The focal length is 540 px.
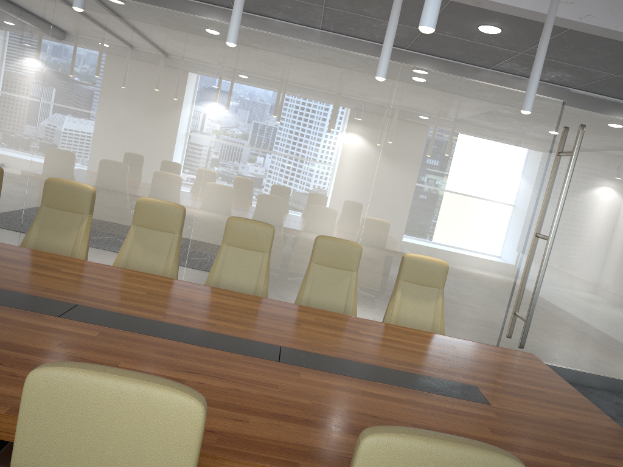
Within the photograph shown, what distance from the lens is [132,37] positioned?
6178 millimetres

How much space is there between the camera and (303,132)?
6.35m

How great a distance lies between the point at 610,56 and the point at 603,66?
1.25 ft

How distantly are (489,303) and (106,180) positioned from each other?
487cm

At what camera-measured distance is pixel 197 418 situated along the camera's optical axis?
128 centimetres

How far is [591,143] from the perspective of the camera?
6.46 m

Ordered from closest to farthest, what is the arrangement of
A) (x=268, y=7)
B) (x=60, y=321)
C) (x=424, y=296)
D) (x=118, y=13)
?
(x=60, y=321)
(x=424, y=296)
(x=268, y=7)
(x=118, y=13)

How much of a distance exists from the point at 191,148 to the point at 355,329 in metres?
3.44

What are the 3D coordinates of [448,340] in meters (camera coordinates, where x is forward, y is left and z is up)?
(4.18, -1.06, -0.83)

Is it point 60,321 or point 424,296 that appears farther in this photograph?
point 424,296

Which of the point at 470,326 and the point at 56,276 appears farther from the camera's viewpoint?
the point at 470,326

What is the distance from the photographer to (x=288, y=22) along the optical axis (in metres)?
6.13

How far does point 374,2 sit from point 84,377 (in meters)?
4.39

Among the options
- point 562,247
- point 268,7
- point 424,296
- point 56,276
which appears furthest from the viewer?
point 562,247

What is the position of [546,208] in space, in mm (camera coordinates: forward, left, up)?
(6558, -2858, 299)

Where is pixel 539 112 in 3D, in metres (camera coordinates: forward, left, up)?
(6.37, -2.69, 1.43)

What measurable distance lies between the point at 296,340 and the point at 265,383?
2.44 feet

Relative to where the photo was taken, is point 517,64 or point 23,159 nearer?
point 517,64

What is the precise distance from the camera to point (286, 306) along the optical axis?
413 cm

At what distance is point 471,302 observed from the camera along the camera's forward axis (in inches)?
262

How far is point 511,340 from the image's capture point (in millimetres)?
6771

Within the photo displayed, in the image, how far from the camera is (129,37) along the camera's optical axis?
20.3ft

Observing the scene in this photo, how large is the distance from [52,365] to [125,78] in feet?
18.4
